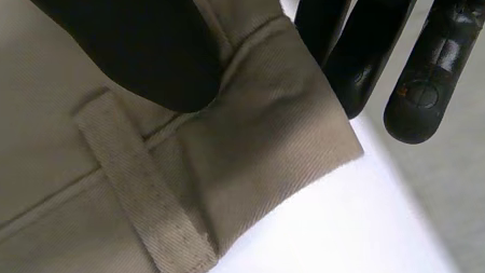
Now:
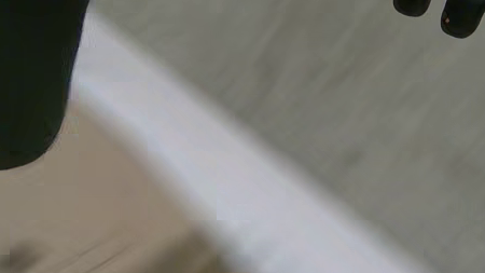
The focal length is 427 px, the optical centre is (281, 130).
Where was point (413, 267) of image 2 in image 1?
[434, 235]
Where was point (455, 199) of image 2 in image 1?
out of view
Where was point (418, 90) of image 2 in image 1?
out of view
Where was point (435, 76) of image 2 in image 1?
out of view
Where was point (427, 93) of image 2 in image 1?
out of view
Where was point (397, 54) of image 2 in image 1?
out of view
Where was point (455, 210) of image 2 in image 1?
out of view
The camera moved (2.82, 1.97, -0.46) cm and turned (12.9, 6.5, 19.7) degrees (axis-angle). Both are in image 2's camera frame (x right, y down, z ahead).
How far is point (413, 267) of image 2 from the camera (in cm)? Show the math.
In image 1: (434, 235)
Lens distortion: small
With the camera's turn undone = (434, 235) rotated by (-12.9, -6.5, -19.7) degrees = (434, 283)
Parallax in x = 434 − 413 = 21 px
Pixels from centre = 434 − 281 = 153 px
Depth = (focal length × move right − pixels from centre × move ahead) / parallax = (427 × 2.82 − 153 × (-0.46)) / 21 = (1204.14 − (-70.38)) / 21 = 1274.52 / 21 = 60.7 cm
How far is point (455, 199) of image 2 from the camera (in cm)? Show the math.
In image 1: out of view, so can't triangulate
Depth ≈ 56.8 cm
